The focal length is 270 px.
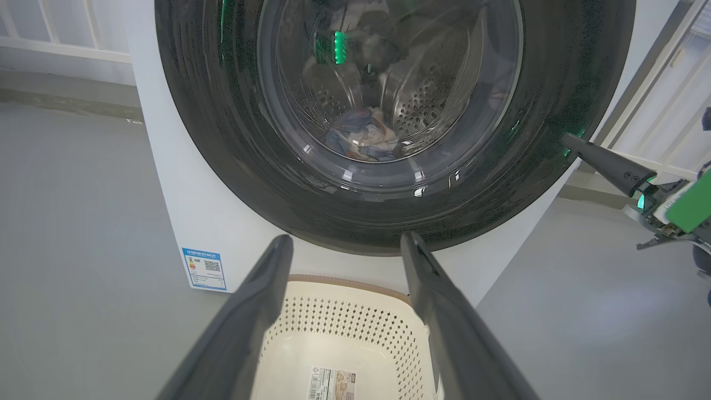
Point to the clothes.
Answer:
(360,136)

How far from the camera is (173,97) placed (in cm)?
28.0

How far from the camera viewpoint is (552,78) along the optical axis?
0.261 metres

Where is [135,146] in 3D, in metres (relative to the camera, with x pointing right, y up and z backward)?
(-0.736, 0.165, -0.883)

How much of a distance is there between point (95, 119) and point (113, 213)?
582mm

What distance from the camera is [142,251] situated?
0.588 m

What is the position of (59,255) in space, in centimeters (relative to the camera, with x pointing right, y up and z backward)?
(-61.8, -12.6, -53.3)

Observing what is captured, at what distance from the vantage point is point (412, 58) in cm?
30.9

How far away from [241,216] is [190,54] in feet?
0.761

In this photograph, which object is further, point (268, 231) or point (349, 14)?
point (268, 231)

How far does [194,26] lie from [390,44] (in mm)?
201

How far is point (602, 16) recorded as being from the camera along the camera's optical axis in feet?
0.727

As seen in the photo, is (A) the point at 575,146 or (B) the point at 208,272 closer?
(A) the point at 575,146

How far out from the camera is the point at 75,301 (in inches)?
18.46

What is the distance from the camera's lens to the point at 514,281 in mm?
701

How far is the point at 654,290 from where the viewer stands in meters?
0.758

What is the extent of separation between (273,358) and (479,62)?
1.756 feet

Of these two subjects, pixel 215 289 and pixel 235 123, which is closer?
pixel 235 123
